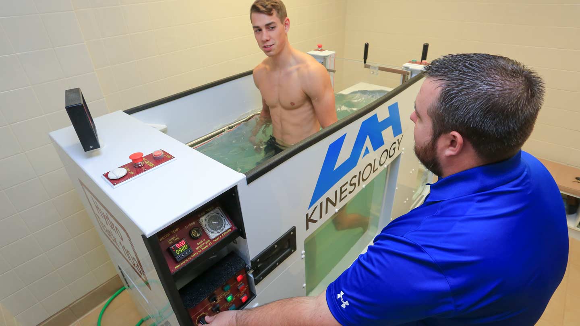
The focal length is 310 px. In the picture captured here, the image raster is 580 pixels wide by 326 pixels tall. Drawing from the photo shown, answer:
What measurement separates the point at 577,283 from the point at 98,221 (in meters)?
2.91

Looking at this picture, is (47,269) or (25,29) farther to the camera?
(47,269)

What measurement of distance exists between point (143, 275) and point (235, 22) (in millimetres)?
2063

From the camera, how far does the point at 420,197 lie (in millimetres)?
2646

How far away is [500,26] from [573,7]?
476mm

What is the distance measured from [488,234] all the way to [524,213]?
119 millimetres

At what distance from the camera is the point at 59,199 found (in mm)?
1736

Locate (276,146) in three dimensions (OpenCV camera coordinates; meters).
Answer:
(-0.09, -0.11, 2.00)

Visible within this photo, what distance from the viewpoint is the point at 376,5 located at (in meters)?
3.35

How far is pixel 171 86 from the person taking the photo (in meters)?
2.23

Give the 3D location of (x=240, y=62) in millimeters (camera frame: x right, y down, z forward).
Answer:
(-423, -861, 2629)

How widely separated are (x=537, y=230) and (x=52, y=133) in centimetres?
163

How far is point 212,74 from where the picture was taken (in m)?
2.46

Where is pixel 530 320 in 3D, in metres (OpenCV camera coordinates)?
(0.62, 0.41, 0.79)

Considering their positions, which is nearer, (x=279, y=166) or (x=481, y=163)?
(x=481, y=163)

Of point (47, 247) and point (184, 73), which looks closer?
point (47, 247)

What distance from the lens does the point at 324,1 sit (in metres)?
3.21

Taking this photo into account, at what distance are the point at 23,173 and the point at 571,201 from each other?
381cm

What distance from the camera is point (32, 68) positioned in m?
1.47

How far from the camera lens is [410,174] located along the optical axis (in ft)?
7.36

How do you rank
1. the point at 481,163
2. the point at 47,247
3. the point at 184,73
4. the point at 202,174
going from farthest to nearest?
the point at 184,73
the point at 47,247
the point at 202,174
the point at 481,163

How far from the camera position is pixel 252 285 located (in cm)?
116

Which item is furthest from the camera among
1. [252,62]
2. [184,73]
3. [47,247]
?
[252,62]
